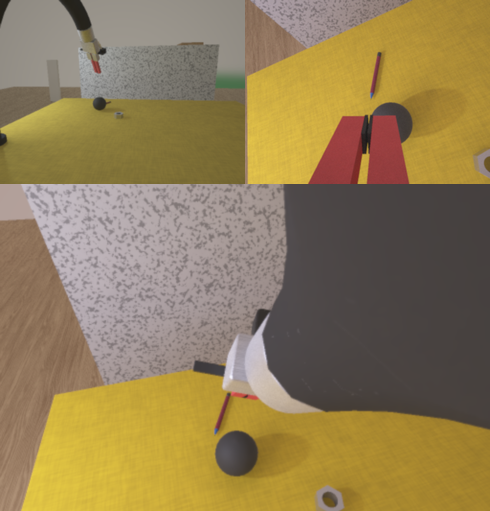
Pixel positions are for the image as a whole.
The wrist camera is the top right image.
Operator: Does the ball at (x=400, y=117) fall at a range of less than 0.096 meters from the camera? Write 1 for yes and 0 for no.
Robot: 0
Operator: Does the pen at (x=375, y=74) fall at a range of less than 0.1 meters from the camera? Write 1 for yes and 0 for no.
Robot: 0
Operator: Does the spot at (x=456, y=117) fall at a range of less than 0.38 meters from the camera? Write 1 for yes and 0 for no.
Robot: 1
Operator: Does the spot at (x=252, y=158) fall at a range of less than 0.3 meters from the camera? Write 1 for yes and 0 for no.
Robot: 0
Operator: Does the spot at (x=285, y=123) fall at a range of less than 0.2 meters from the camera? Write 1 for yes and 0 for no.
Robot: 0
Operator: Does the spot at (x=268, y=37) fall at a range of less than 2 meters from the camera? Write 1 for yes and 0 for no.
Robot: 1
